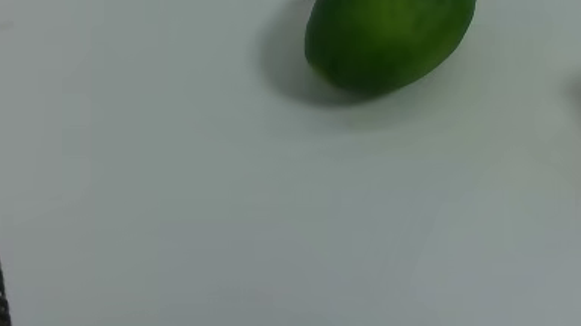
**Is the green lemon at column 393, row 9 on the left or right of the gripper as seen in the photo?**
Right

